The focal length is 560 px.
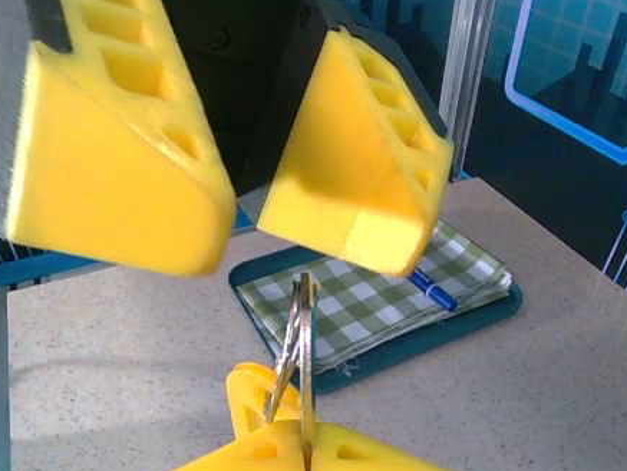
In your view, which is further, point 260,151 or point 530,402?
point 530,402

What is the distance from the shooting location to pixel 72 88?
7.8cm

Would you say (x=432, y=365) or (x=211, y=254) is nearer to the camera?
(x=211, y=254)

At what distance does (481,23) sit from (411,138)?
764mm

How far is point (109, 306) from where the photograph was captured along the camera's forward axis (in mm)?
660

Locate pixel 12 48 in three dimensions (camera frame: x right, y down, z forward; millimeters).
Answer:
(-48, -30, 88)

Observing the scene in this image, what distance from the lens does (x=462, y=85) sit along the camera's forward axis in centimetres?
86.0

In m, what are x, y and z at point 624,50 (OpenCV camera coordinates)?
(0.348, -0.206, 0.633)

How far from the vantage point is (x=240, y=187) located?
173 millimetres

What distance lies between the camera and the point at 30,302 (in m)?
0.663

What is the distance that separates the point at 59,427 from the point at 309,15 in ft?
1.670

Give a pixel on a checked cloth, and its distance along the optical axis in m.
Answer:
[372, 296], 0.667 m

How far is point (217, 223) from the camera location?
83mm

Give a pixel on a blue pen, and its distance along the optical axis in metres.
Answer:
(432, 292), 0.661 metres

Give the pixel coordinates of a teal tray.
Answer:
(415,341)

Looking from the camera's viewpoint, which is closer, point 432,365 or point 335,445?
point 335,445

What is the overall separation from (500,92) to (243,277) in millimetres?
466

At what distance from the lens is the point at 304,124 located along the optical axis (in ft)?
0.479

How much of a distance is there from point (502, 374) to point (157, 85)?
56.8cm

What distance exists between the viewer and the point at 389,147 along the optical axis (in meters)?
0.119
